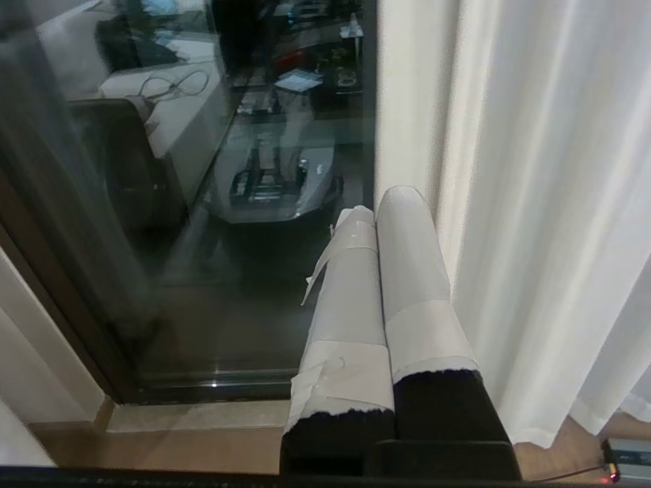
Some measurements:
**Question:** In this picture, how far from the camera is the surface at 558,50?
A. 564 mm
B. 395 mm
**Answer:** A

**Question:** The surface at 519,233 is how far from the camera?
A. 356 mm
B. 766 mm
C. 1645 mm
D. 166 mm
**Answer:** B

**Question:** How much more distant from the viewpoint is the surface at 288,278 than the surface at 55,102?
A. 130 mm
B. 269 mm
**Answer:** B

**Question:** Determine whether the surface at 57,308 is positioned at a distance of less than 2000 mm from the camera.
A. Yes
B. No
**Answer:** A

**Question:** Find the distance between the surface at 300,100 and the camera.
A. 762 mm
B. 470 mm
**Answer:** A

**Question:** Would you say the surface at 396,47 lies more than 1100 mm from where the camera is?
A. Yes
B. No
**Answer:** B

